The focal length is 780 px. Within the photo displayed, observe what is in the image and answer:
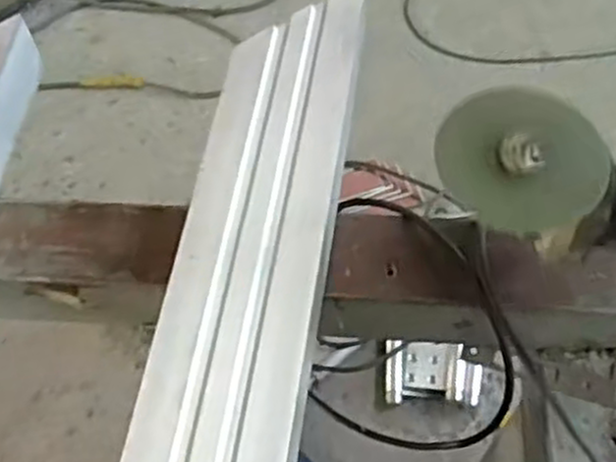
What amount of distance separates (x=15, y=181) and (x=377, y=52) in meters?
0.65

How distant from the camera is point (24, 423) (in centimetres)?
101.2

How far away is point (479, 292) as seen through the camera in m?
0.60

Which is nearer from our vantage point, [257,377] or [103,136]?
[257,377]

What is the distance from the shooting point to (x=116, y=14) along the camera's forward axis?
1399 millimetres

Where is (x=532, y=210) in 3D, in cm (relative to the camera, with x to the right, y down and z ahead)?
(14.8, -1.3, 52.3)

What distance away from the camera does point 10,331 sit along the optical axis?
1.04 meters

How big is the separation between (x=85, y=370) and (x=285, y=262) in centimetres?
60.0

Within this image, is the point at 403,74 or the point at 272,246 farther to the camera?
the point at 403,74

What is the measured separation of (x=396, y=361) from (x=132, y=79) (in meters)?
0.67

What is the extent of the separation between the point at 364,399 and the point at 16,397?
457mm

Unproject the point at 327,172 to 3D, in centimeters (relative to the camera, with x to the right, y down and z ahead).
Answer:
(1.5, -4.4, 58.9)

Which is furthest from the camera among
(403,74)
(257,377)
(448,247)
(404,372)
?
(403,74)

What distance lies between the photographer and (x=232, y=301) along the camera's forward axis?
53.0cm

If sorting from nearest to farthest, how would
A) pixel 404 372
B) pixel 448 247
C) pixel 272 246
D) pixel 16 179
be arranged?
1. pixel 272 246
2. pixel 448 247
3. pixel 404 372
4. pixel 16 179

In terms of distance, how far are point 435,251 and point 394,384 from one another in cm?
42.6

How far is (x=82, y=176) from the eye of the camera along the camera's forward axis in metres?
1.21

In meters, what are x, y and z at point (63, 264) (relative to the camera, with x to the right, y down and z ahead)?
(-0.202, 0.028, 0.639)

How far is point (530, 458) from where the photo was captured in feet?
2.29

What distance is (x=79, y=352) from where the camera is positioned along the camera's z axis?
105.1 cm

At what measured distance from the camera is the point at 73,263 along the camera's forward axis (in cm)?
63.8

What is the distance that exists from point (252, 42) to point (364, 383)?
515 mm

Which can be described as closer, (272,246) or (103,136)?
(272,246)
